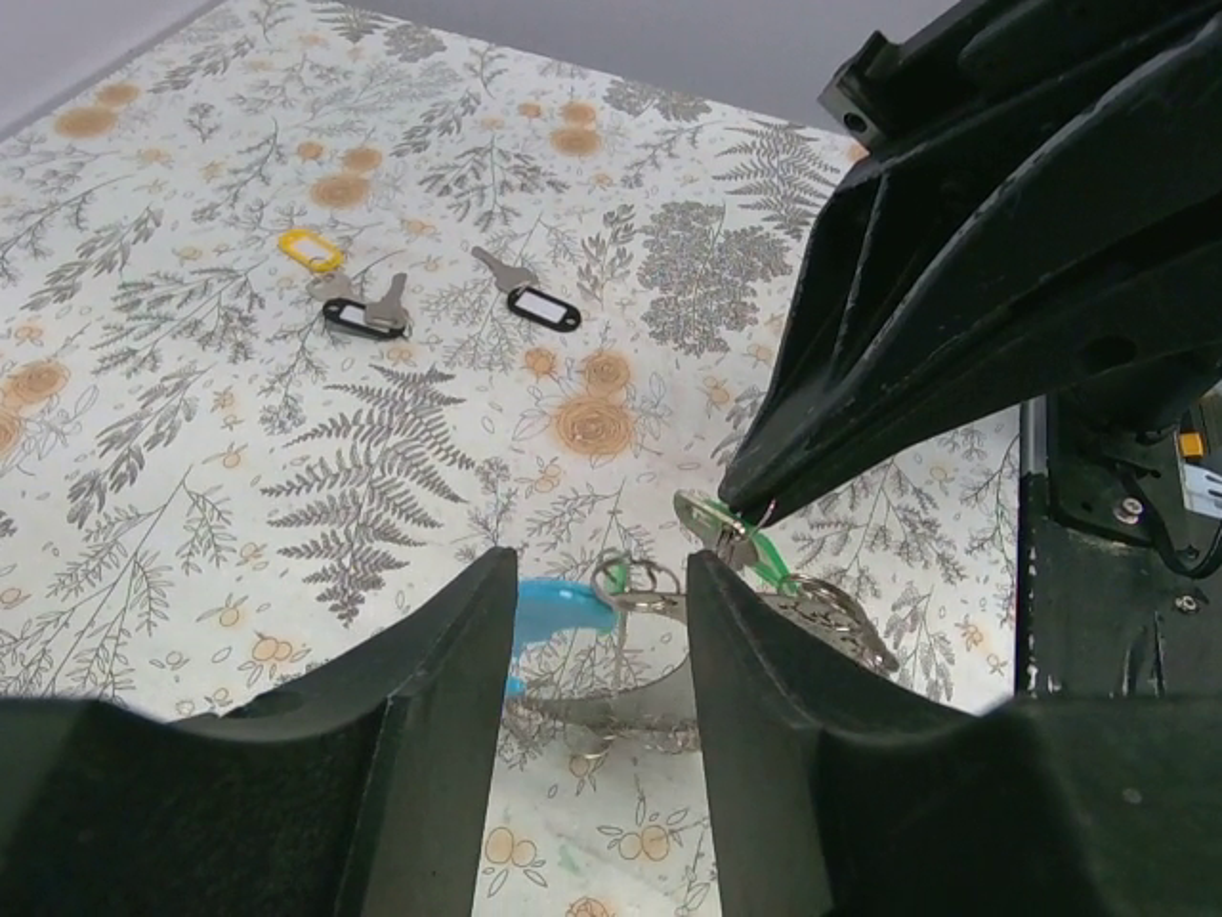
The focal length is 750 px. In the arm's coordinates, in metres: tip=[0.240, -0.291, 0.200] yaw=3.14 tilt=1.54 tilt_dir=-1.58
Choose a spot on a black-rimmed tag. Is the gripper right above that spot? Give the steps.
Black-rimmed tag: pixel (531, 304)
Where the gripper would land: (563, 801)
Gap right in the image ≈ -0.030 m
Gap up in the image ≈ 0.282 m
Image right, in the arm's axes = (cos(yaw), sin(yaw)) = (cos(3.14), sin(3.14)) = (-1.000, 0.002)
Image up, in the arm's axes = (-sin(yaw), cos(yaw)) = (-0.002, -1.000)
Move = gap right · image right + gap up · image up = -0.030 · (-1.000, 0.002) + 0.282 · (-0.002, -1.000) = (0.029, -0.282) m
New position = tip + move = (0.240, -0.291) + (0.029, -0.282) = (0.269, -0.573) m
Length of the move = √(0.029² + (-0.282)²) = 0.283 m
Lined up (within 0.02 m)? 0.283 ≥ 0.02, so no
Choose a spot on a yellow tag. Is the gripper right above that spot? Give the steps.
Yellow tag: pixel (302, 247)
Where the gripper would land: (563, 801)
Gap right in the image ≈ -0.179 m
Gap up in the image ≈ 0.323 m
Image right, in the arm's axes = (cos(yaw), sin(yaw)) = (cos(3.14), sin(3.14)) = (-1.000, 0.002)
Image up, in the arm's axes = (-sin(yaw), cos(yaw)) = (-0.002, -1.000)
Move = gap right · image right + gap up · image up = -0.179 · (-1.000, 0.002) + 0.323 · (-0.002, -1.000) = (0.178, -0.323) m
New position = tip + move = (0.240, -0.291) + (0.178, -0.323) = (0.418, -0.614) m
Length of the move = √(0.178² + (-0.323)²) = 0.369 m
Lined up (within 0.02 m)? 0.369 ≥ 0.02, so no
